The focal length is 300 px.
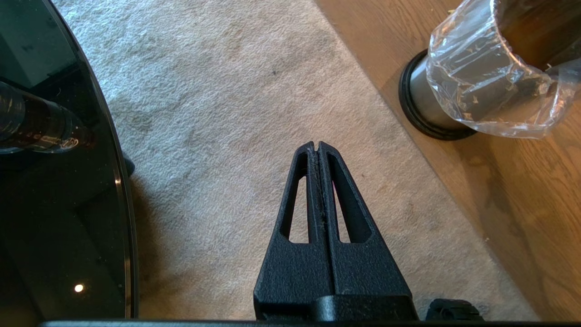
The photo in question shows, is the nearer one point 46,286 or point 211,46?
point 46,286

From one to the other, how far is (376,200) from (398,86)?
0.942ft

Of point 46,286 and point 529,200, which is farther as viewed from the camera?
point 529,200

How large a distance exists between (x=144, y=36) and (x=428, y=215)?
806mm

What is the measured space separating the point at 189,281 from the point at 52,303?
458 mm

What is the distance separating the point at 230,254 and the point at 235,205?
0.109 metres

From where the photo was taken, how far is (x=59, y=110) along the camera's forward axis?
0.795ft

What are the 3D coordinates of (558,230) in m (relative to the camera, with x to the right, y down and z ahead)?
(0.627, 0.137, 0.691)

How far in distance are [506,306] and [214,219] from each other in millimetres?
688

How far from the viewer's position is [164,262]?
2.156ft

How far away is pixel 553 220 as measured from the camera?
693 mm

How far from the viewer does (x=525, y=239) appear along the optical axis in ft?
2.254

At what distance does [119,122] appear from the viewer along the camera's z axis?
688 millimetres

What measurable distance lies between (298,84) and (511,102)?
0.436 metres

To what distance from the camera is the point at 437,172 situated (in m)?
0.699

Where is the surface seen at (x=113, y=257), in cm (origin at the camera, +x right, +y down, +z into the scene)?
(-13.5, 6.6, 22.5)

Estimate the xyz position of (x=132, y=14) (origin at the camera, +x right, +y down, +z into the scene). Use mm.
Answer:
(-394, -390, 729)

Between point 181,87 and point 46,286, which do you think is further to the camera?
point 181,87

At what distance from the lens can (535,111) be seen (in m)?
0.399

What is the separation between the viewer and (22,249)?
224 millimetres

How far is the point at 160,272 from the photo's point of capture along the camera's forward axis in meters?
0.655
